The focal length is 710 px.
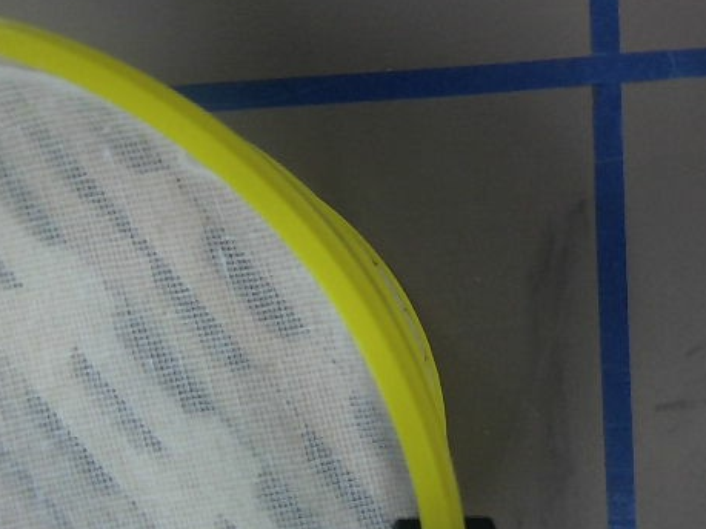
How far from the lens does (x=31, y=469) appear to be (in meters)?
0.171

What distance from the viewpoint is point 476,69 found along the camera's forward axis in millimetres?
250

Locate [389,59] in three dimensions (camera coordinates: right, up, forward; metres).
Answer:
(0.013, 0.072, 0.254)

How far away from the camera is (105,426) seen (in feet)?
0.553

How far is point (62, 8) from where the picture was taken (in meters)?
0.265

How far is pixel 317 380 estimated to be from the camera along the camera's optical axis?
15.9 cm

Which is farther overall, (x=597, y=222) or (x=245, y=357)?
(x=597, y=222)

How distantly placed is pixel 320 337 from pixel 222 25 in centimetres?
14.8

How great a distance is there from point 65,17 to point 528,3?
0.542 ft

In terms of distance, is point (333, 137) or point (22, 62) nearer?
point (22, 62)

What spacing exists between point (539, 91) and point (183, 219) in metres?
0.143

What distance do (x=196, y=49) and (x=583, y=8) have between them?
137 mm

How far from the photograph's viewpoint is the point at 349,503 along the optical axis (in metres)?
0.157

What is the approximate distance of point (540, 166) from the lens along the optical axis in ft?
0.814

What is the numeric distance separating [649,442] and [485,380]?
0.062 m

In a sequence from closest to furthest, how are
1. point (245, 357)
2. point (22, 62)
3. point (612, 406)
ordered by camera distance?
1. point (22, 62)
2. point (245, 357)
3. point (612, 406)

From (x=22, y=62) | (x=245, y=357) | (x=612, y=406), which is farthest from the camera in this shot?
(x=612, y=406)

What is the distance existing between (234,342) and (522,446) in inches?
5.14

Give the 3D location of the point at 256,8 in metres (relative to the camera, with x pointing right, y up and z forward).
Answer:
(-0.034, 0.091, 0.258)

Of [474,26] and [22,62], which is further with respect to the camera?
[474,26]

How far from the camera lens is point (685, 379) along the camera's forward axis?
0.243 m

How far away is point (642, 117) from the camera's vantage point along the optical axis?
24.4 cm

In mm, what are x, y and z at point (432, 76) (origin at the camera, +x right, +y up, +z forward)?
(28, 66, 252)
